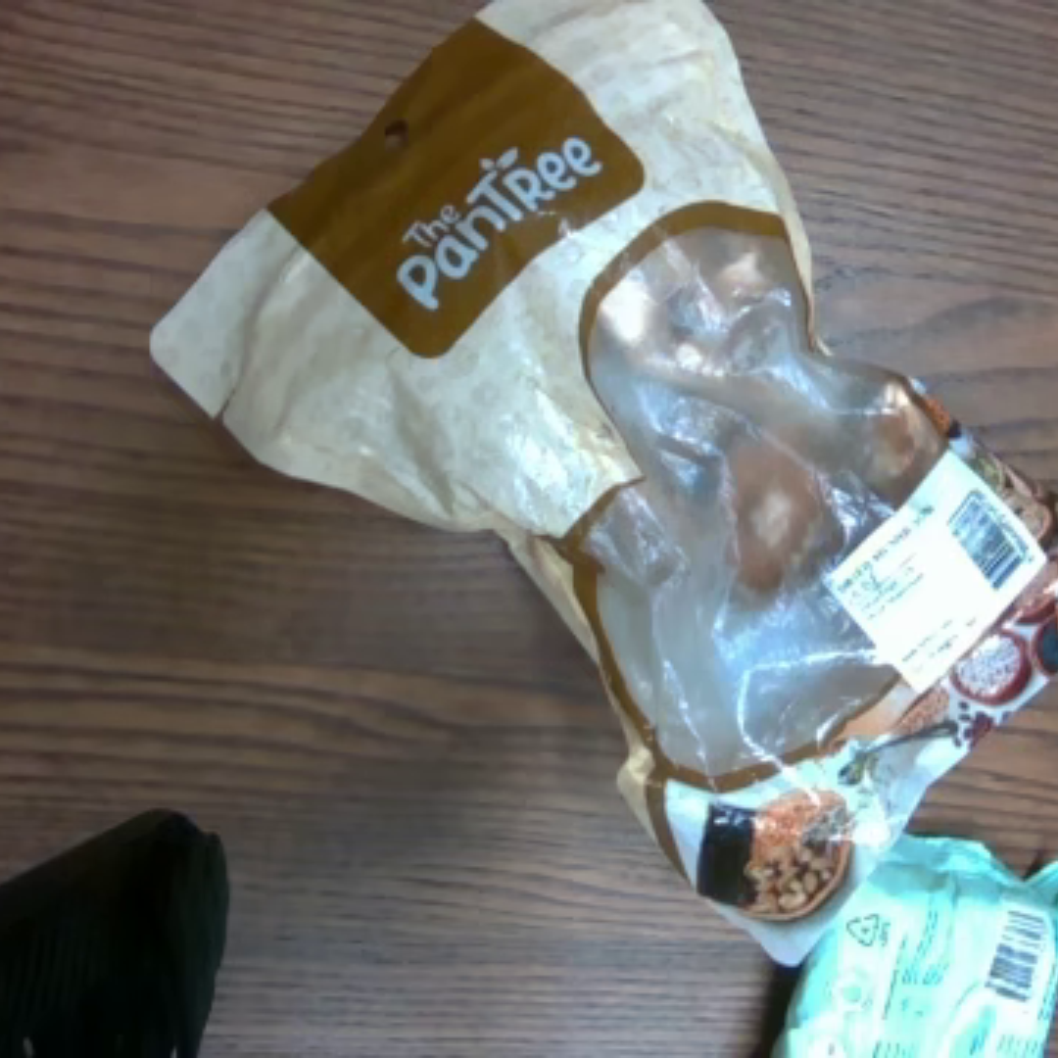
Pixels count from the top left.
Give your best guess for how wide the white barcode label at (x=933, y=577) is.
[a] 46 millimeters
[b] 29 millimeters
[a]
